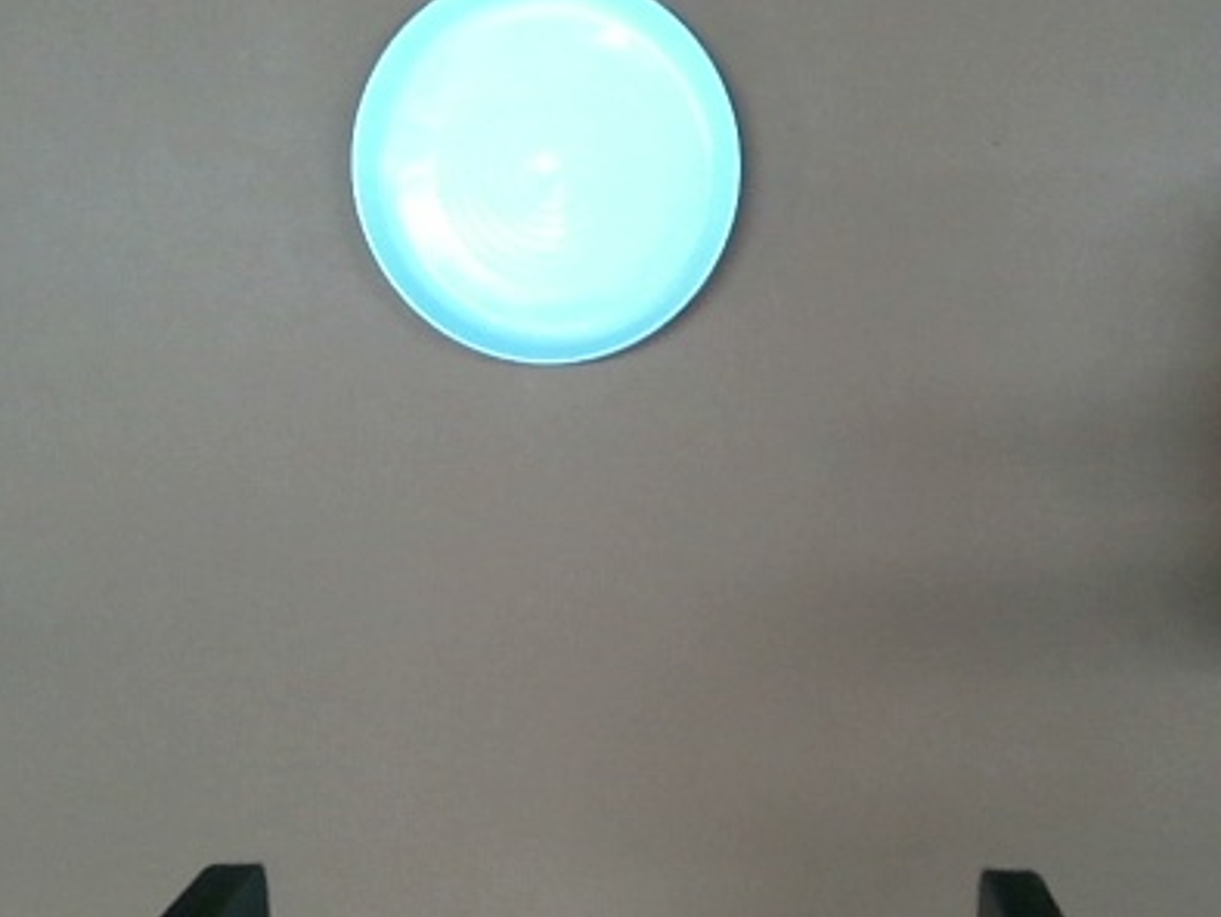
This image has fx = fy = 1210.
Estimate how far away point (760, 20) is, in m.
0.577
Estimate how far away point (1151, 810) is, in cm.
63.5
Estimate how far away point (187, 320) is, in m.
0.599
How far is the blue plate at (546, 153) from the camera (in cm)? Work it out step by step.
Real size ≈ 18.4 cm
Edges: (354, 164), (739, 164)
Apparent size = 739 - 354 = 385 px
Depth = focal length * real size / apparent size = 1210 * 18.4 / 385 = 57.8 cm
